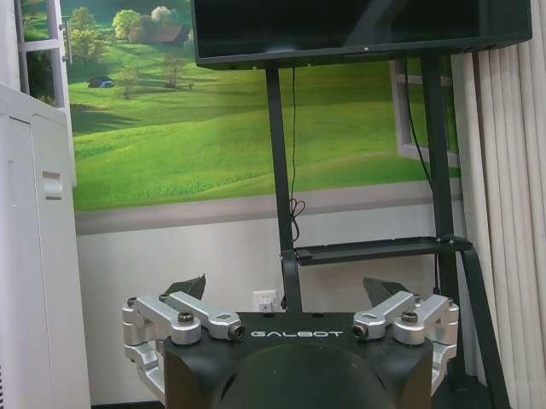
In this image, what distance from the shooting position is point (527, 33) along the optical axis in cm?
93.4

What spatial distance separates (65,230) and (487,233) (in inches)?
48.93

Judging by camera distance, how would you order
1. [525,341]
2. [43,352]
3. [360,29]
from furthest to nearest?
1. [525,341]
2. [360,29]
3. [43,352]

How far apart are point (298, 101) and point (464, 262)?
73.4cm

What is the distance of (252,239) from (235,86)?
0.54m

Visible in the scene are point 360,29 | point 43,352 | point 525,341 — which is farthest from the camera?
point 525,341

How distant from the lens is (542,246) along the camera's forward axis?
101.9 centimetres

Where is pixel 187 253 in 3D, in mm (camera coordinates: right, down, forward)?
(-288, 164, 1186)

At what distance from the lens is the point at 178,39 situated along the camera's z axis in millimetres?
1180

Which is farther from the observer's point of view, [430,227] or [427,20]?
[430,227]

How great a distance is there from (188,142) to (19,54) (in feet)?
2.24

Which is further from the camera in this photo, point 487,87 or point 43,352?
point 487,87

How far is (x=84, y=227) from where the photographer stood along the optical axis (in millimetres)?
1190

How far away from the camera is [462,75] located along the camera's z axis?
1.06 meters

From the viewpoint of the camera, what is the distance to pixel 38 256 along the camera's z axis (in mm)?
784

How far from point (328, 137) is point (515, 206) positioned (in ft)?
2.04

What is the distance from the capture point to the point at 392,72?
3.821 feet

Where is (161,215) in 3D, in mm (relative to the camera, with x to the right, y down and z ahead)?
(-379, 27, 1186)

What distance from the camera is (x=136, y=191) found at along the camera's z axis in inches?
46.72

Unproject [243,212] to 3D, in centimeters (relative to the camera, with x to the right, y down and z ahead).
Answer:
(-8.7, 1.8, 118.1)

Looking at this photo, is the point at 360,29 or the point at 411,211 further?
the point at 411,211

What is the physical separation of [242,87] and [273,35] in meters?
0.28

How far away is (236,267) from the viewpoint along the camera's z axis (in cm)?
118.3
